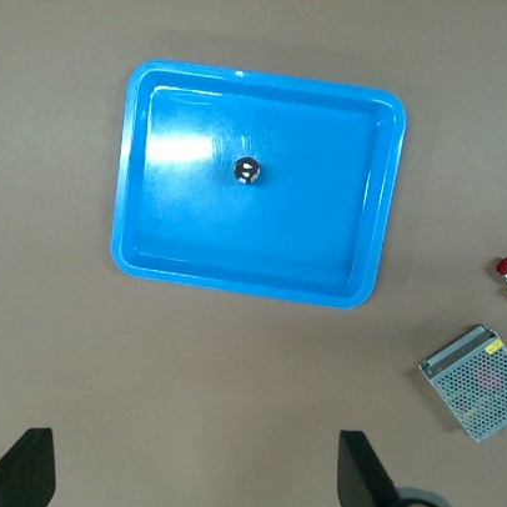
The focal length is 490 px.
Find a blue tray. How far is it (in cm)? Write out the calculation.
Position in the image: (295, 235)
Endpoints: (120, 165), (389, 202)
Span in the image = √((389 - 120)² + (202 - 165)²) = 272 px
Real span ≈ 33.3 cm
Depth = focal length × real span / span in the image = 490 × 33.3 / 272 = 60.0 cm
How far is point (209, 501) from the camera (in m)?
0.69
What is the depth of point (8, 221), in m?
0.64
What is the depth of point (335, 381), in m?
0.65
